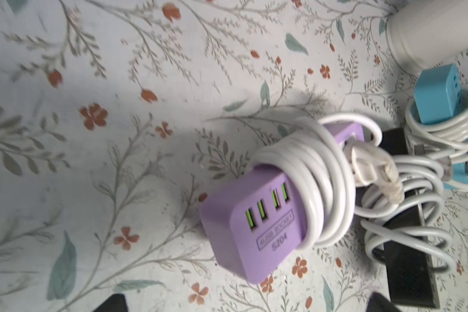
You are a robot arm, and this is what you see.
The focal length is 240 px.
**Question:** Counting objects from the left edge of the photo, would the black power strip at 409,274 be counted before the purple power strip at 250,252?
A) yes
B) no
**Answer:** B

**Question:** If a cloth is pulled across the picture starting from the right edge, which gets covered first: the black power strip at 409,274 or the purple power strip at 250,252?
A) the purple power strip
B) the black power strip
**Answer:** B

